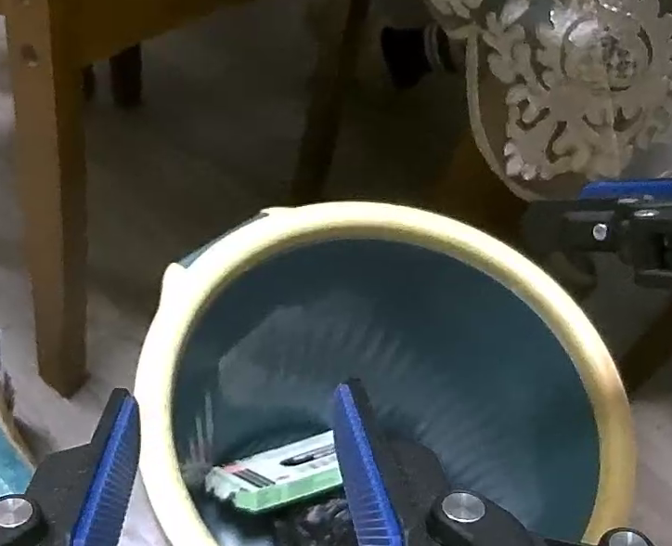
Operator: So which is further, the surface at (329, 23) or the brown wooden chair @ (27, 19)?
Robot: the surface at (329, 23)
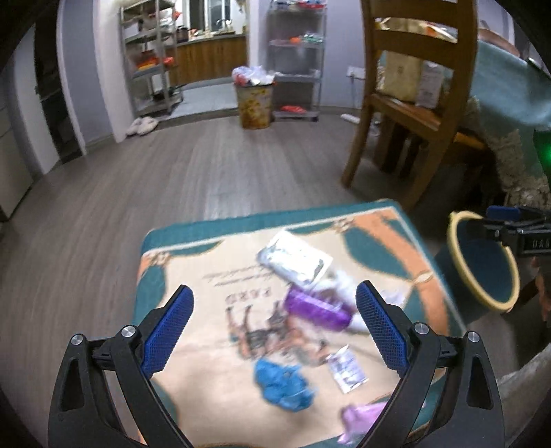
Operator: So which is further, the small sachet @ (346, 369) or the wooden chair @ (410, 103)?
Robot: the wooden chair
